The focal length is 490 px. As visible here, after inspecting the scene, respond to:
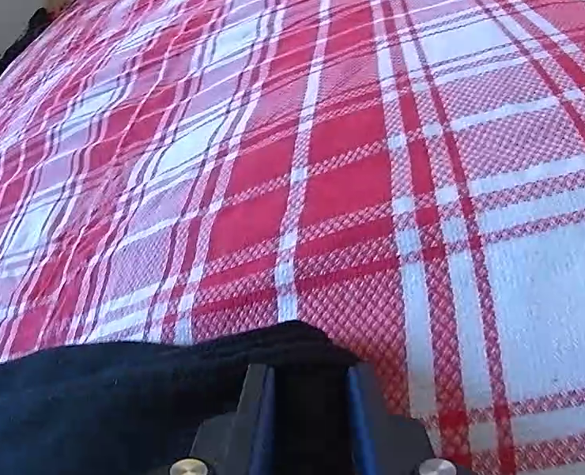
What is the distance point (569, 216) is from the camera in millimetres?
117

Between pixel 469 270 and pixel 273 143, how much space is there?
0.392 feet

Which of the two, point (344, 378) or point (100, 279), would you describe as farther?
point (100, 279)

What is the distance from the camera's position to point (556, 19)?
0.643ft

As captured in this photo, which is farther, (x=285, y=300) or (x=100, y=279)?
(x=100, y=279)

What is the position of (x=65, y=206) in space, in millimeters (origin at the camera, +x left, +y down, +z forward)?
(166, -23, 328)

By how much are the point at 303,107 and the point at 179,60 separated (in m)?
0.236

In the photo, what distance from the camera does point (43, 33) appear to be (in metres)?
1.126

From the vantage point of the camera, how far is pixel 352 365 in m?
0.109

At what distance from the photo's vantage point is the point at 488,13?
0.764ft

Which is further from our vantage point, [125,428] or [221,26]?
[221,26]

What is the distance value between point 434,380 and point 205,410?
0.058m

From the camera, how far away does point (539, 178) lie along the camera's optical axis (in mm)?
130

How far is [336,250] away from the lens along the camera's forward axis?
0.488 feet

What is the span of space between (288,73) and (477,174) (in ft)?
0.578

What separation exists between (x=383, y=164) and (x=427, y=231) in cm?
3.7

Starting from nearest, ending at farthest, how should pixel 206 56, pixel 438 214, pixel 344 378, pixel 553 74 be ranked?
pixel 344 378, pixel 438 214, pixel 553 74, pixel 206 56

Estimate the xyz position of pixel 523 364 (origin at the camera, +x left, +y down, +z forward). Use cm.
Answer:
(-5.5, 3.0, 10.3)

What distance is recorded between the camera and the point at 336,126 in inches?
7.79

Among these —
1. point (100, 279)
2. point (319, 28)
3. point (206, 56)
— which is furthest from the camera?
point (206, 56)

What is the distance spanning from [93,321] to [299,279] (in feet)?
0.348

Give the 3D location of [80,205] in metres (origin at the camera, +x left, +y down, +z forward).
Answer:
(0.148, -0.023, 0.316)

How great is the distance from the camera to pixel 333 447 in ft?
0.323
